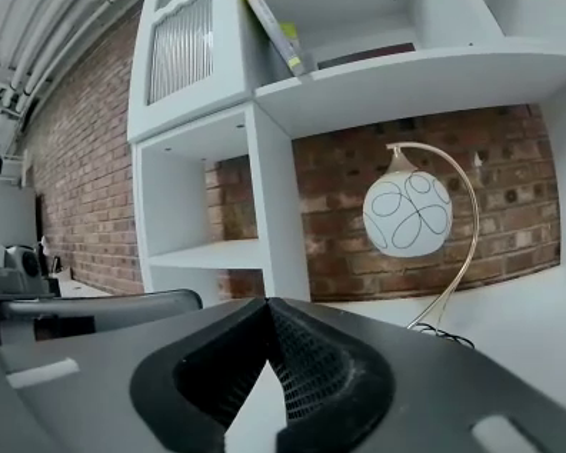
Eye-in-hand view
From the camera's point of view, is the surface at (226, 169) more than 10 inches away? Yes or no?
Yes
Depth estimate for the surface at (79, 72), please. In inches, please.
39.9 inches
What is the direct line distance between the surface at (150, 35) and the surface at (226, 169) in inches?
17.9 inches
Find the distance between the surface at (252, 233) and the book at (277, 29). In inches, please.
21.7 inches
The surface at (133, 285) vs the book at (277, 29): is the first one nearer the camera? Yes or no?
No
